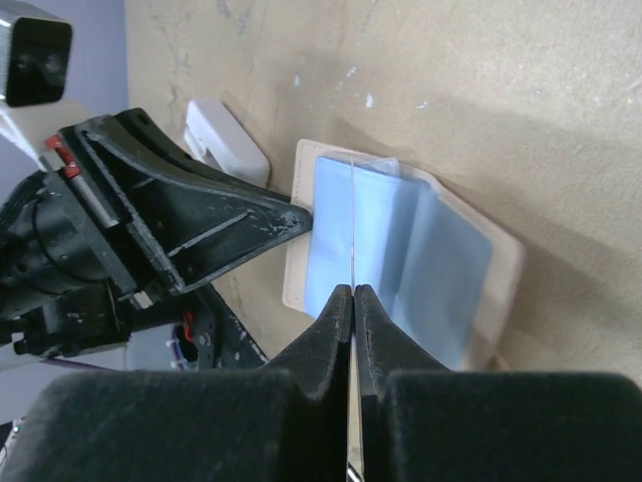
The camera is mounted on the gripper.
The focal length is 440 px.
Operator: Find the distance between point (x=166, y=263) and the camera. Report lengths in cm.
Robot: 24.3 centimeters
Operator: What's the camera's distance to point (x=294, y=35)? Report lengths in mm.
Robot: 273 millimeters
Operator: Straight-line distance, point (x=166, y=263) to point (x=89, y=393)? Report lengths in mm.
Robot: 218 millimeters
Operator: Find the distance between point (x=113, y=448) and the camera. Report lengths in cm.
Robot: 3.2 centimeters
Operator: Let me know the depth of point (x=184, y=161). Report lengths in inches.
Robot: 9.9 inches
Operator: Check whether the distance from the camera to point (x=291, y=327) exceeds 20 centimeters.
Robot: Yes
